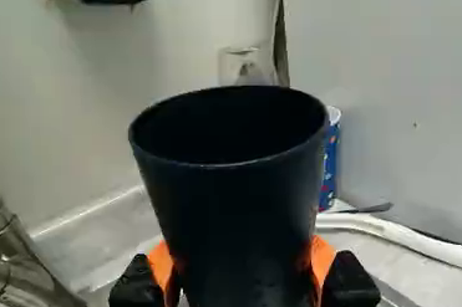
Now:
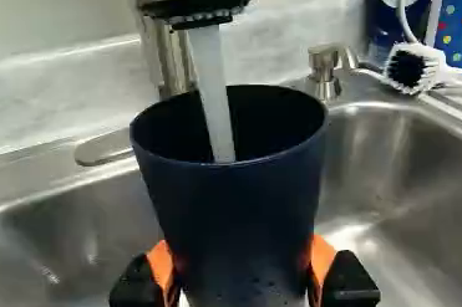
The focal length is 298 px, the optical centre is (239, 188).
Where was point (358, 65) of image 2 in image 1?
hidden
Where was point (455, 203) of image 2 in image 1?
out of view
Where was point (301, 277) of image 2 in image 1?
on the gripper
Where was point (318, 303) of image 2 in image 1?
on the gripper
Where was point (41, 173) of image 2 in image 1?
out of view
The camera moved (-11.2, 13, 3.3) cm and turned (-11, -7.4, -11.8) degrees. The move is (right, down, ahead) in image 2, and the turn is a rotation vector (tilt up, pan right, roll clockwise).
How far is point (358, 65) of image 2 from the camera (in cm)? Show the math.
Same point in image 1: hidden, so can't triangulate
Depth by eye: about 46.4 cm
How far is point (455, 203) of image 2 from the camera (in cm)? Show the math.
Same point in image 1: out of view, so can't triangulate
Depth by eye: about 34.3 cm
